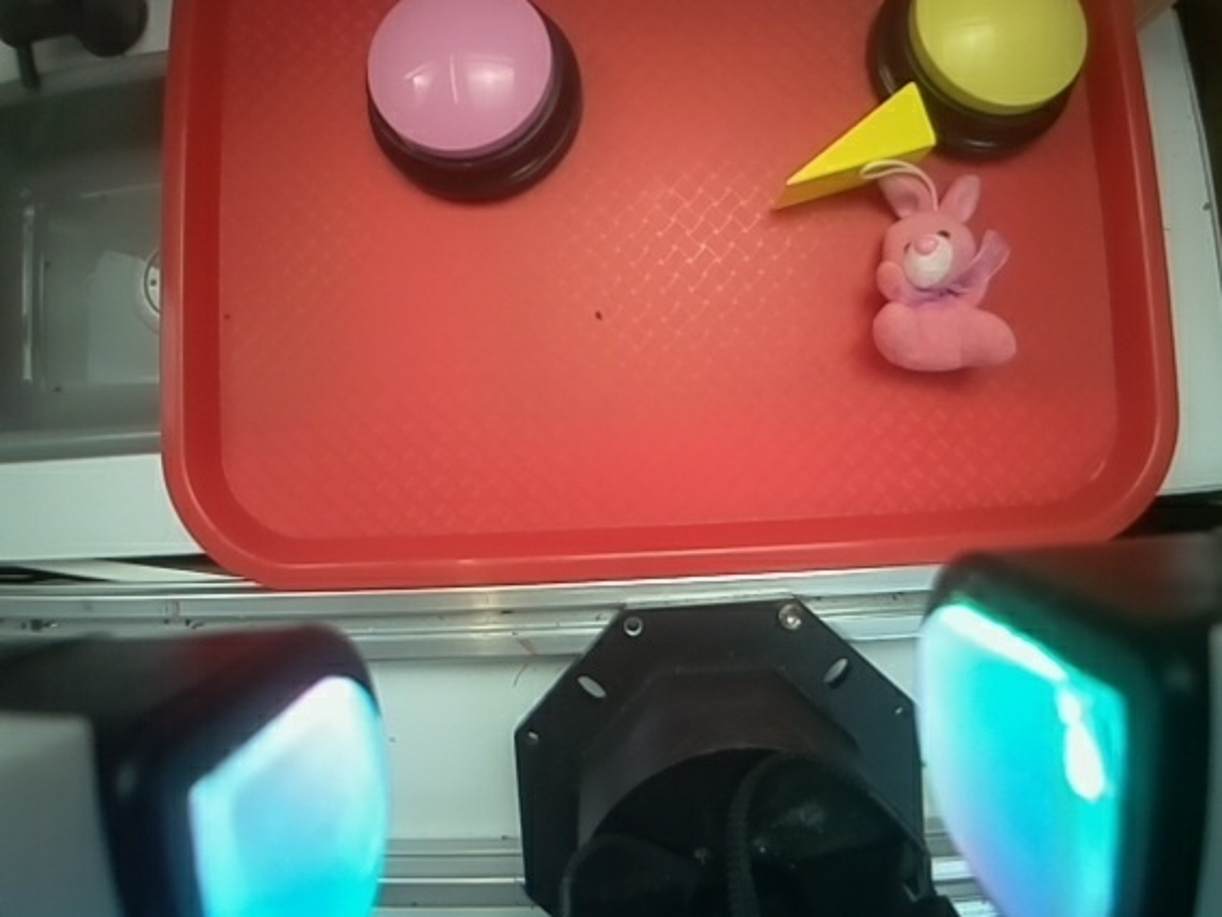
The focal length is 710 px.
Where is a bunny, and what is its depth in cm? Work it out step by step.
Pixel: (934, 328)
Opposite edges: (878, 268), (1003, 260)
Apparent size = sqrt((1003 - 878)^2 + (268 - 260)^2) = 125 px
Real size ≈ 4.8 cm
Depth = focal length * real size / apparent size = 710 * 4.8 / 125 = 27.3 cm
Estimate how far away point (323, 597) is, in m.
0.29
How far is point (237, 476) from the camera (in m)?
0.29
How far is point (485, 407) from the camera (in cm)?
29.5
